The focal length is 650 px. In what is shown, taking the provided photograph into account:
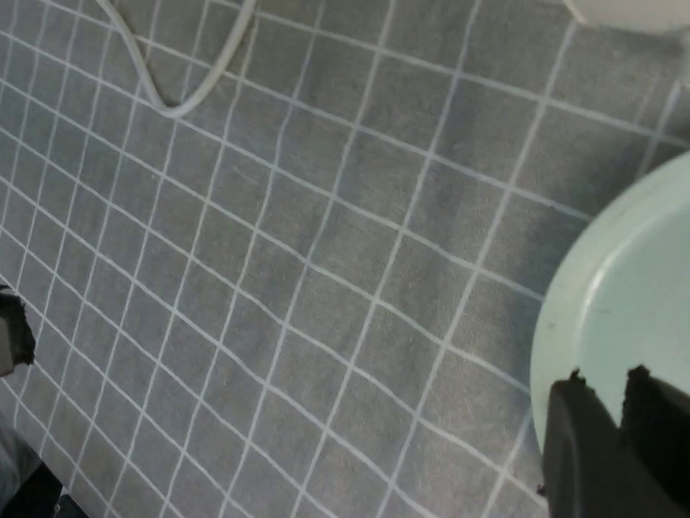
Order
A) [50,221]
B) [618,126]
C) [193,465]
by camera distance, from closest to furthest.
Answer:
[618,126], [193,465], [50,221]

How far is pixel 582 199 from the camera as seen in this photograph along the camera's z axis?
0.937 feet

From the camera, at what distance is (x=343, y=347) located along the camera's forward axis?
36.4cm

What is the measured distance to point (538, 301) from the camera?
0.298 m

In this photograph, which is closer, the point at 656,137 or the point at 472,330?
the point at 656,137

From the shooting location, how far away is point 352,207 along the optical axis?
0.362 metres

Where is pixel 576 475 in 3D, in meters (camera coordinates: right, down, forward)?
(0.030, 0.028, 0.085)

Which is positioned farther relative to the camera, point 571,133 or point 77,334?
point 77,334

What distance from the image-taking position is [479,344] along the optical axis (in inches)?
12.31

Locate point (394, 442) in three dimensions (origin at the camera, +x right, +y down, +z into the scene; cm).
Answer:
(2.6, 9.6, 34.0)

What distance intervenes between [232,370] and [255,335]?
3.2cm

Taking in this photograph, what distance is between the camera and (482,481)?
0.310 m

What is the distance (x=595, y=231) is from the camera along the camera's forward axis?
0.873 ft

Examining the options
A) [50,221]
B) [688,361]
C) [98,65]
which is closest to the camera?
[688,361]

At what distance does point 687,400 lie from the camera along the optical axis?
0.322ft

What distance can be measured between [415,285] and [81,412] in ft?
1.069

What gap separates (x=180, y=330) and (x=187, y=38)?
20.0 cm

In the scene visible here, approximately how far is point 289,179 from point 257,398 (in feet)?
0.446

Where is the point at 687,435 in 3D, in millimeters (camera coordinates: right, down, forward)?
(47, 24, 90)

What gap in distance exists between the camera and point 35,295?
57.0 cm

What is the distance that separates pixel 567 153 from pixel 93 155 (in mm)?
376

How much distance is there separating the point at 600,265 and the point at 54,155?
1.513 ft
